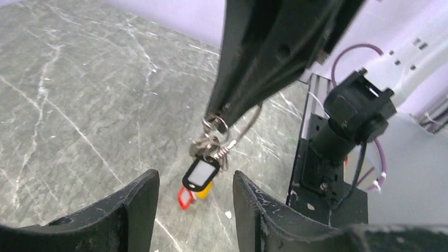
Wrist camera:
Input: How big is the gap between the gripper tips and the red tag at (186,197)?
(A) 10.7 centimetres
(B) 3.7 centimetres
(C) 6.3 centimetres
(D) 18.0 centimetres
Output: D
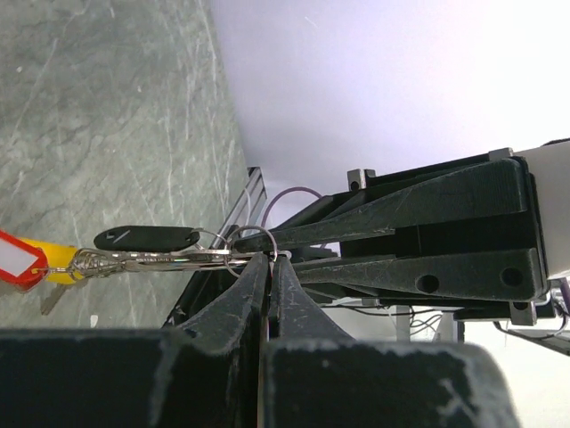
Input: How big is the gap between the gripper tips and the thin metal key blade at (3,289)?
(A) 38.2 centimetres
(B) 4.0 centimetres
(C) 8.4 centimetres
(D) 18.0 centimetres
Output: D
